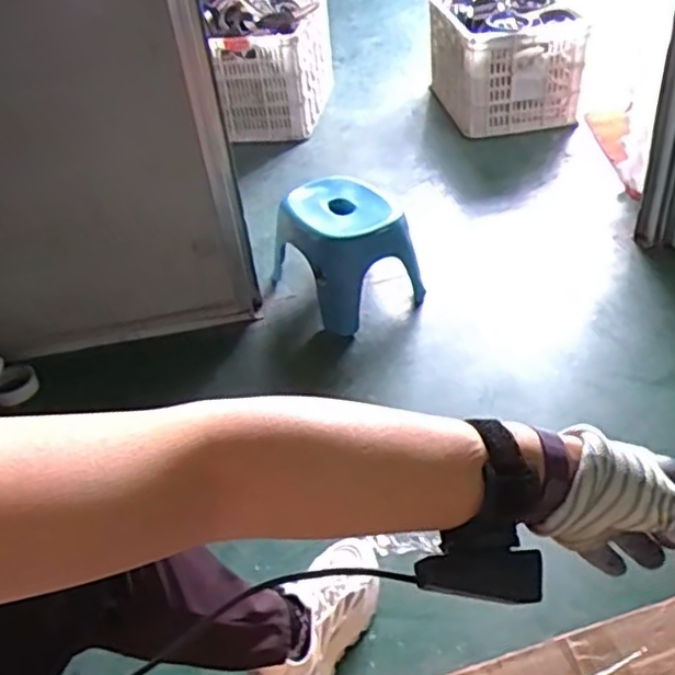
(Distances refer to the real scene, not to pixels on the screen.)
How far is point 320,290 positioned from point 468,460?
1004 millimetres

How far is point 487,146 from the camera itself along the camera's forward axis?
202.2 centimetres

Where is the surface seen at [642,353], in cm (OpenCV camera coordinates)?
(52.3, 2.7, 122.0)

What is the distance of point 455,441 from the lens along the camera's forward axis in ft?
1.301

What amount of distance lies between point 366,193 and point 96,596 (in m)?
1.096

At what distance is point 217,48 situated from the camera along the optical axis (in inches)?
81.76

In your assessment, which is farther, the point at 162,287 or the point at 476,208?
the point at 476,208

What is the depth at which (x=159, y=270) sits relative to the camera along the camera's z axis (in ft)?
4.889

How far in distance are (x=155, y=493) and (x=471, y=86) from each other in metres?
1.805

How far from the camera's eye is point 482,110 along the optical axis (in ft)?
6.336

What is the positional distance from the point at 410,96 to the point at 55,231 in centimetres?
140.1

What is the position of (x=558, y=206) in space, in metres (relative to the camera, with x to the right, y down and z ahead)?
(0.555, -0.330, 1.790)

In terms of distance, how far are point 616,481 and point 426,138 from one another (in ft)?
5.904

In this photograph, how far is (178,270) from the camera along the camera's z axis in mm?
1494

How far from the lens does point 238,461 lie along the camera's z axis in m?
0.333

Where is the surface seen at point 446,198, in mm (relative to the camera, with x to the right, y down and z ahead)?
(269, -343, 1757)

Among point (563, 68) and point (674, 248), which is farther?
point (563, 68)

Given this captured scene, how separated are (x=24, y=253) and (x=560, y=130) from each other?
1424 millimetres

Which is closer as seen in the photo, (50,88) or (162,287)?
(50,88)

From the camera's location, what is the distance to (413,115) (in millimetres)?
2132

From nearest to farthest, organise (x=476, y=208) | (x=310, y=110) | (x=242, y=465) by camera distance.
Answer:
(x=242, y=465), (x=476, y=208), (x=310, y=110)

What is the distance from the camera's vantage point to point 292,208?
141.1 cm

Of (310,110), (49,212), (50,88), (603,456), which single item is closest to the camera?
(603,456)
